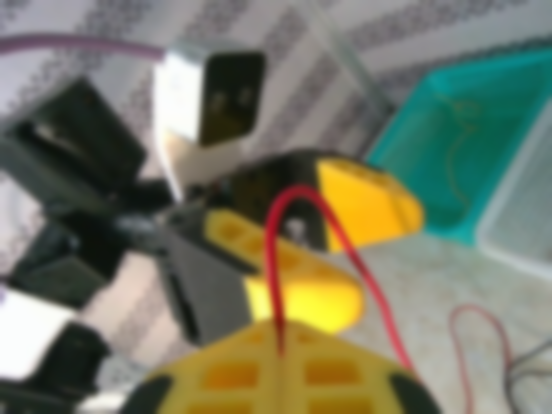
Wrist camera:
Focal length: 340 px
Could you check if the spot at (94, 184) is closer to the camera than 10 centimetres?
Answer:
nope
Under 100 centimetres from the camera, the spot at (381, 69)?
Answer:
yep
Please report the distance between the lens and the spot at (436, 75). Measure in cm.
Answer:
around 69.0 centimetres
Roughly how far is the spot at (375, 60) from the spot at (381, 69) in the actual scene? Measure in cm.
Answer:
around 3.1 centimetres
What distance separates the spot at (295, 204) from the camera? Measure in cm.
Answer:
around 21.2 centimetres
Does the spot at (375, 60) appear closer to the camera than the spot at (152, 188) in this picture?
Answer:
nope
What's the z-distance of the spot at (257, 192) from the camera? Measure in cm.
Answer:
around 18.5 centimetres
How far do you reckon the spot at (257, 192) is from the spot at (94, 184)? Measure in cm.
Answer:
around 9.4 centimetres
